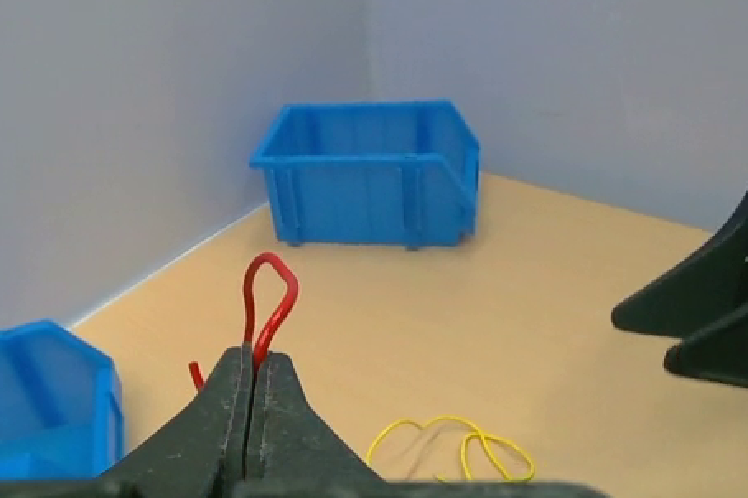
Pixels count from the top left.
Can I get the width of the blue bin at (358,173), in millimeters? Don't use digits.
Two hundred thirty-eight millimetres.

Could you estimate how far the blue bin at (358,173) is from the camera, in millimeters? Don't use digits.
Six hundred seventy-one millimetres.

